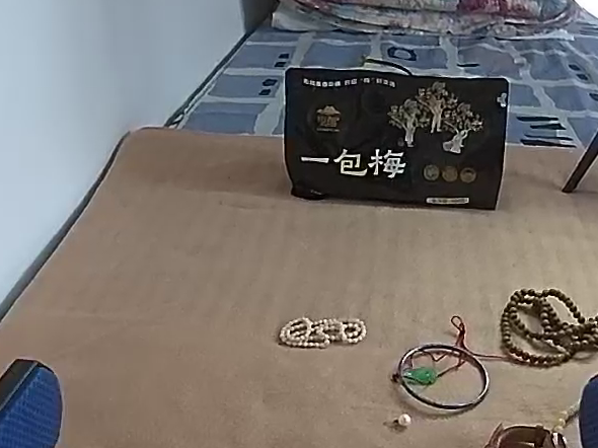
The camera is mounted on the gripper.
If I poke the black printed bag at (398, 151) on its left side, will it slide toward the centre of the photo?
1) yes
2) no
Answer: 2)
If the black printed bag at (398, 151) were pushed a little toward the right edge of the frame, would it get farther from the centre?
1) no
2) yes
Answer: 2)
